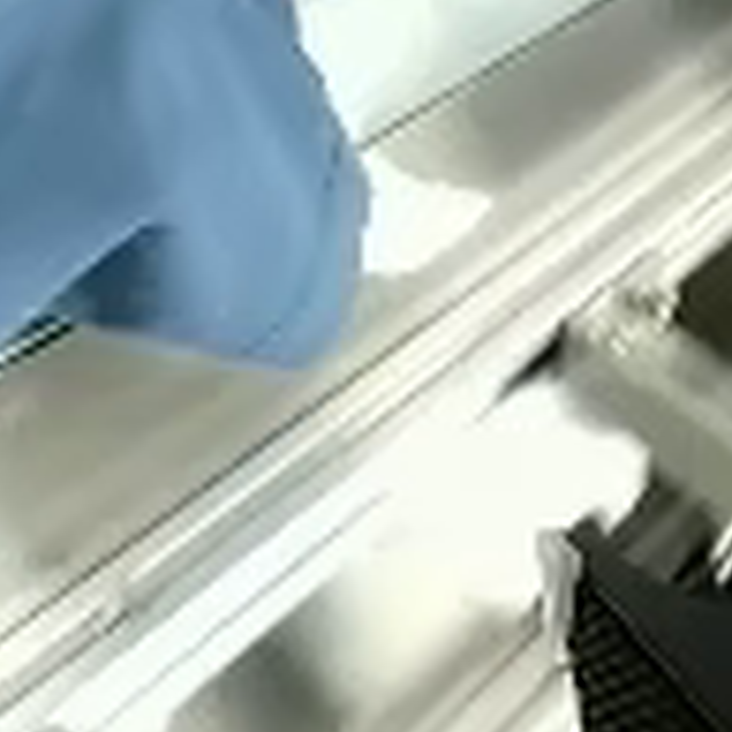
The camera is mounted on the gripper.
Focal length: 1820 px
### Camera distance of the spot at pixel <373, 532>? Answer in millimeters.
373 millimeters

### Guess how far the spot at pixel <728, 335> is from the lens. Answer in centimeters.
48.9 centimeters

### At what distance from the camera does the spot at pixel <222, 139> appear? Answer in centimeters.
27.4 centimeters

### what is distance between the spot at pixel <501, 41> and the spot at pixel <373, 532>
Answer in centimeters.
10.2 centimeters

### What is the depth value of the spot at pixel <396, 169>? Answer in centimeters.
34.3 centimeters

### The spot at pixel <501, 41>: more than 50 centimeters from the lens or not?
no

